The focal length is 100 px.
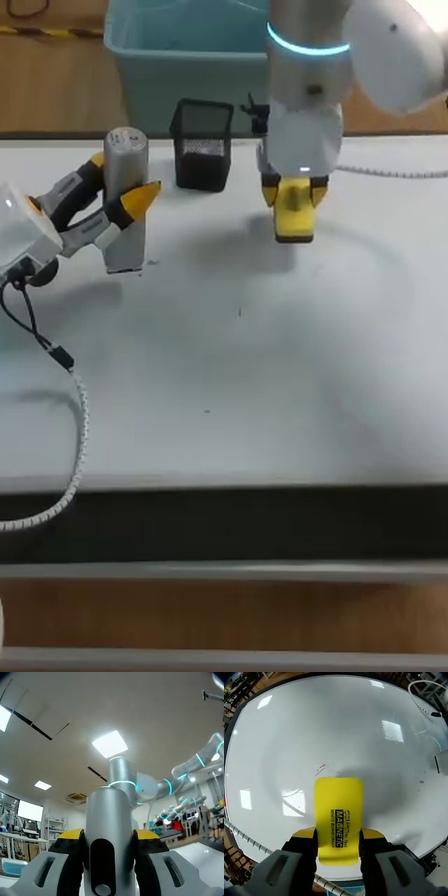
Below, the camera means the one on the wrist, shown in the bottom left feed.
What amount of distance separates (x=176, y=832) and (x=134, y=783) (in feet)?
5.059

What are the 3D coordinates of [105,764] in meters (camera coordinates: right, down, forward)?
(-0.169, -0.525, 2.644)

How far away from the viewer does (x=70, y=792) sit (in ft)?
12.792

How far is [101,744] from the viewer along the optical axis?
195.3 centimetres

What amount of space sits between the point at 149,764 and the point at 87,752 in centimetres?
175.6

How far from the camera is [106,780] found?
3.332 metres

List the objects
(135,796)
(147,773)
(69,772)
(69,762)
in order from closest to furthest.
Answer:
(135,796), (69,762), (69,772), (147,773)

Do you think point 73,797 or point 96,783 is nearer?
point 96,783

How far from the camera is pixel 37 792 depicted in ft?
11.847

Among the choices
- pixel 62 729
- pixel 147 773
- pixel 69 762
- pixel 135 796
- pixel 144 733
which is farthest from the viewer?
pixel 147 773

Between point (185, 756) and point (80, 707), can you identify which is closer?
point (80, 707)

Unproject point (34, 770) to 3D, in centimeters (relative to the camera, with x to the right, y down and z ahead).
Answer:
(-241.1, -45.6, 236.0)

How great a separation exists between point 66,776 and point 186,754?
12.696 feet

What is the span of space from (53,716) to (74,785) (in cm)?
252.8

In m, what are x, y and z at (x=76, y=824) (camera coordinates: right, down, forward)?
(-2.033, 2.347, 5.106)

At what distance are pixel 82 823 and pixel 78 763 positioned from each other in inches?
168.95

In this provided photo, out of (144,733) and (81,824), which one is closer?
(144,733)

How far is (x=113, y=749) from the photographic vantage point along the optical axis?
210.7 centimetres

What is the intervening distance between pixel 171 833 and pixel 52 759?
3.080 metres

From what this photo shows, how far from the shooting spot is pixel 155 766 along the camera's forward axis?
283.7 cm

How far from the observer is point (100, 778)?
10.618 ft

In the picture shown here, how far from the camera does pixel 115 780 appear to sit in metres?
0.329

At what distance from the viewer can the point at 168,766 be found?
111.71 inches
